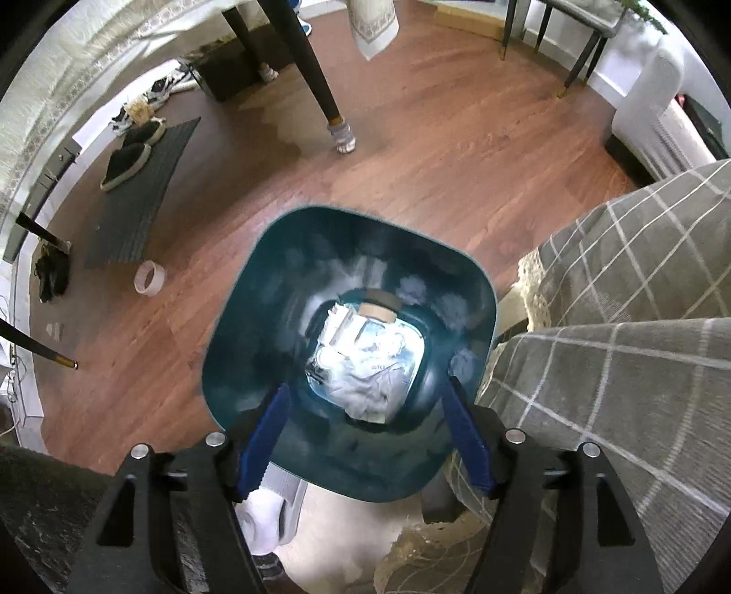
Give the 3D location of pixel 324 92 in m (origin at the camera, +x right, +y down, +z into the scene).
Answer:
(-0.082, -0.432, 0.436)

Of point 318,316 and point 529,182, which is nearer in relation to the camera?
point 318,316

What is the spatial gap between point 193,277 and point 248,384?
1.330ft

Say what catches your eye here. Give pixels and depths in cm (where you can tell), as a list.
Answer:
- crumpled white paper ball [370,389]: 44.0 cm
- dark teal trash bin [256,361]: 32.4 cm
- checked sofa cover [631,329]

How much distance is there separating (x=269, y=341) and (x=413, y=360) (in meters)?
0.24

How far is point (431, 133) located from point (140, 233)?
85.9 centimetres

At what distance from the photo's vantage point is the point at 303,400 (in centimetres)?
44.5

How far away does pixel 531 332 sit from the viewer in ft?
0.48

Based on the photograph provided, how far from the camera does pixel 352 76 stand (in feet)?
2.25

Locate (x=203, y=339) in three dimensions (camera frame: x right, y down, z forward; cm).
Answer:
(-34.8, 6.6, 52.8)

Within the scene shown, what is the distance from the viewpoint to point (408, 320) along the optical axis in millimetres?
487

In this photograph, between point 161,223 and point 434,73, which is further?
point 434,73

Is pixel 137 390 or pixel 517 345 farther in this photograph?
pixel 137 390

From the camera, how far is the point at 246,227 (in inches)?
22.59

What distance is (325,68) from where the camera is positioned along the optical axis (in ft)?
2.33

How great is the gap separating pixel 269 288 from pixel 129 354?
22.77 inches

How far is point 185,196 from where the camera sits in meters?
0.61

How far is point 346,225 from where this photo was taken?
26.6 cm
